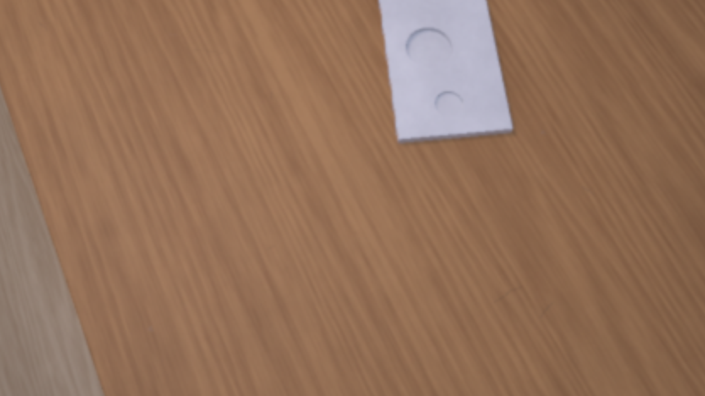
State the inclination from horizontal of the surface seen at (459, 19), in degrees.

0

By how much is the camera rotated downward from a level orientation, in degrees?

74

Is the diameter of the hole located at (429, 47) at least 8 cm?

No

